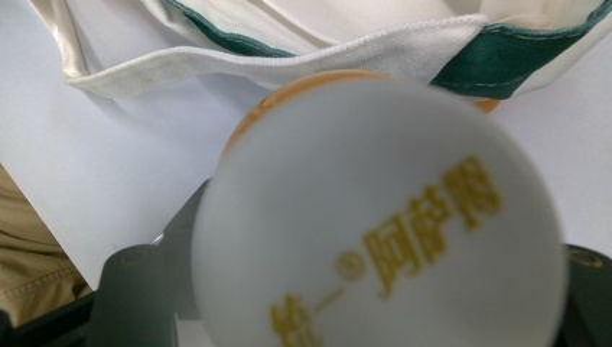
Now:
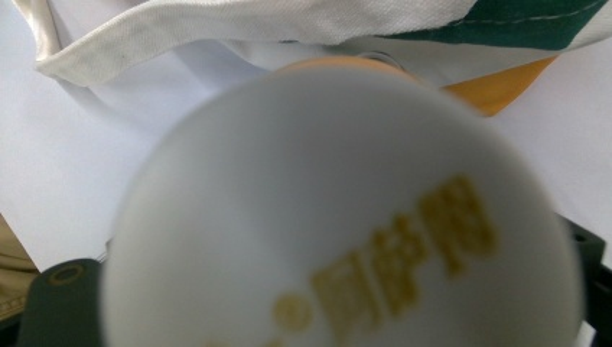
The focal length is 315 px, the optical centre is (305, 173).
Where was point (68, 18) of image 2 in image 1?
[90, 31]
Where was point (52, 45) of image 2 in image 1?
[78, 58]
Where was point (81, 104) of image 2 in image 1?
[103, 110]
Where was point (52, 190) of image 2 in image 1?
[79, 186]
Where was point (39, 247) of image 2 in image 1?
[68, 235]
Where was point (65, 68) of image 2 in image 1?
[97, 86]
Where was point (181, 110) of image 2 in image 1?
[194, 118]
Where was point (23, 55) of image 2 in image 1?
[49, 64]
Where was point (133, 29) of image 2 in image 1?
[163, 63]
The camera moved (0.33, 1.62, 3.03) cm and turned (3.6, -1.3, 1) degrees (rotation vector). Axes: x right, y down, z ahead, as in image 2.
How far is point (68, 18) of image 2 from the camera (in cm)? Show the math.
In image 1: (90, 31)
Lens distortion: small
Without the rotation = (90, 31) rotated by (-3.6, 1.3, -1) degrees = (103, 60)
Shift in y = 60 - 18 = 42 px
Pixels from centre = 60 - 173 = -113 px
Depth = (focal length × move down - pixels from centre × move ahead) / shift = (315 × 1.62 - (-113) × 3.03) / 42 = (510.3 - (-342.39)) / 42 = 852.69 / 42 = 20.3 cm
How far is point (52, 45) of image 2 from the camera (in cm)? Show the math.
In image 1: (78, 58)
Lens distortion: small
Without the rotation = (78, 58) rotated by (-3.6, 1.3, -1) degrees = (91, 85)
Shift in y = 85 - 45 = 40 px
Pixels from centre = 85 - 173 = -88 px
Depth = (focal length × move down - pixels from centre × move ahead) / shift = (315 × 1.62 - (-88) × 3.03) / 40 = (510.3 - (-266.64)) / 40 = 776.94 / 40 = 19.4 cm
